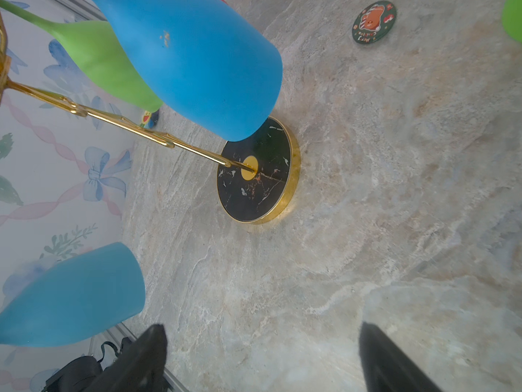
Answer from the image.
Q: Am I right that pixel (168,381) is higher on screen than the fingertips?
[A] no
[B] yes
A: [A] no
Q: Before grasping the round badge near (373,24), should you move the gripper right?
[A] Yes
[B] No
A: [A] Yes
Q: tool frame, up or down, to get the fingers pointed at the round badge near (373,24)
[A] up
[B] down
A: [A] up
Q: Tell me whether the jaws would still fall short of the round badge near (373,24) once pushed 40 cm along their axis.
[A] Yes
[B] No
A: [B] No
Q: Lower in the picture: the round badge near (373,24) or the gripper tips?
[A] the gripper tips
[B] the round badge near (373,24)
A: [A] the gripper tips
